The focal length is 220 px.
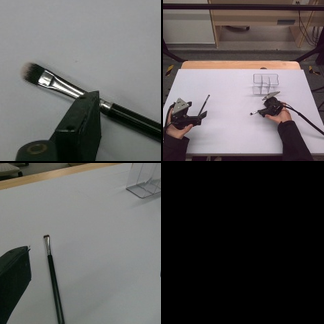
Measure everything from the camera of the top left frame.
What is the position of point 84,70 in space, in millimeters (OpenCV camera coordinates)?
(3, -5, 121)

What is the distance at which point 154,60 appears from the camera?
115 mm

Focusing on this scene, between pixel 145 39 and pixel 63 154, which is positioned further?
pixel 145 39

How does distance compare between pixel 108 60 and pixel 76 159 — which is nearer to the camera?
pixel 76 159

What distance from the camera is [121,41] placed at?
0.123 m

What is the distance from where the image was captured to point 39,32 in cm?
13.6

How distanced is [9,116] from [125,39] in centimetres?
7.2

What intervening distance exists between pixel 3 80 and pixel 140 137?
7.8 centimetres

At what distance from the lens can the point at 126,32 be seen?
0.408ft

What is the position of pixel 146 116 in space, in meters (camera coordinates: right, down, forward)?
(0.032, 0.017, 0.104)

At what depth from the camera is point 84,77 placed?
4.71 inches

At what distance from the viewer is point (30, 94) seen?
0.402ft

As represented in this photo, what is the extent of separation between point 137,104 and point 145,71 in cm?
1.9

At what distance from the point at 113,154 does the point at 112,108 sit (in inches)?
0.86

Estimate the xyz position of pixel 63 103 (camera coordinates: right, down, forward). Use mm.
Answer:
(-8, 12, 117)

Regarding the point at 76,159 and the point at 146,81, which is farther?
the point at 146,81

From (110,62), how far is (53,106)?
1.49 inches

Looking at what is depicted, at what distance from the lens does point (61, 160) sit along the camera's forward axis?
66 mm

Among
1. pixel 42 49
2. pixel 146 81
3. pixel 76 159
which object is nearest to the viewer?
pixel 76 159

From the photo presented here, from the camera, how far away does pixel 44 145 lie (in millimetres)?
65

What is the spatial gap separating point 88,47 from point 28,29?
0.037m

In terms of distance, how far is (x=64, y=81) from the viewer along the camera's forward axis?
0.121m

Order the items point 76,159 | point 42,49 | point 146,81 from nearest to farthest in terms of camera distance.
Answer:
point 76,159
point 146,81
point 42,49
